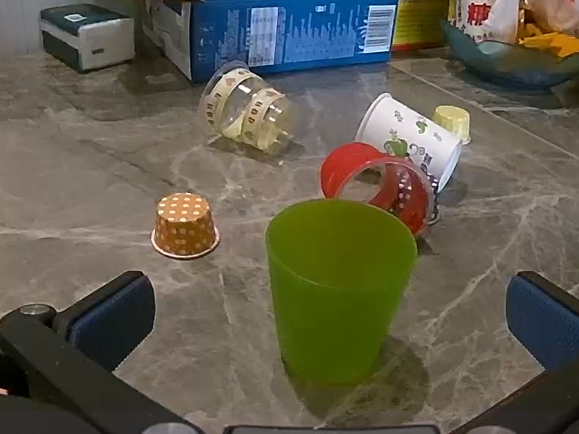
Suppose a haze effect is added that grows stronger toward the bottom of the picture; which of the green plastic cup at (338, 258) or the white printed cup at (395, 129) looks hazier?

the green plastic cup

Turned upside down by a half turn, would the image show the white printed cup at (395, 129) in its left half?

yes

If a flash went off at the camera, which object would its light reach last, the white printed cup at (395, 129) or the green plastic cup at (338, 258)?

the white printed cup

If the camera fired its flash, would the green plastic cup at (338, 258) catch more of that light than the white printed cup at (395, 129)?

yes

Would light from a torch held at the orange dotted paper cup at (184, 228) have to travel left or right across the picture to reach the green plastic cup at (338, 258)?

right

In a horizontally flipped copy of this photo, is the green plastic cup at (338, 258) to the left or right of the orange dotted paper cup at (184, 228)?

left

